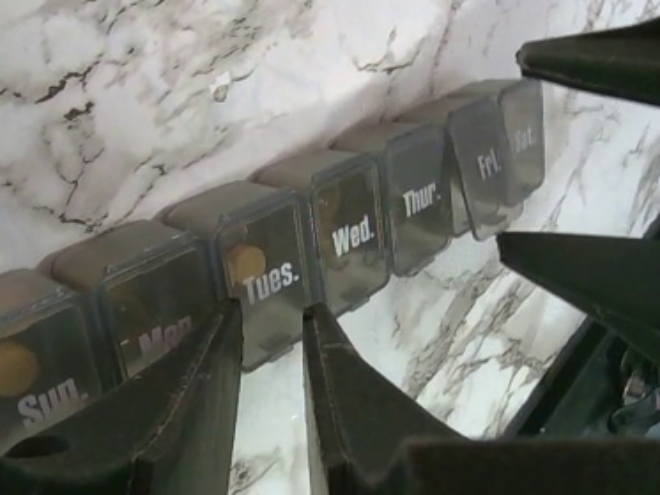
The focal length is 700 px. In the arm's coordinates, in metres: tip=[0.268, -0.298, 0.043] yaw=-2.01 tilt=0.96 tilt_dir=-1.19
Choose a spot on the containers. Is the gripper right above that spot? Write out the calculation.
Containers: at (259, 267)
Spot straight below the gripper: (244, 311)
Gap right in the image ≈ 0.005 m
Gap up in the image ≈ 0.009 m
Image right, in the arm's axes = (cos(yaw), sin(yaw)) = (cos(-2.01), sin(-2.01)) = (-0.425, -0.905)
Image up, in the arm's axes = (-sin(yaw), cos(yaw)) = (0.905, -0.425)
Move = gap right × image right + gap up × image up = 0.005 × (-0.425, -0.905) + 0.009 × (0.905, -0.425) = (0.006, -0.008) m
New position = tip + move = (0.268, -0.298) + (0.006, -0.008) = (0.274, -0.306) m
Distance to move = √(0.006² + (-0.008)²) = 0.010 m
Lined up (within 0.02 m)? 0.010 < 0.02, so yes
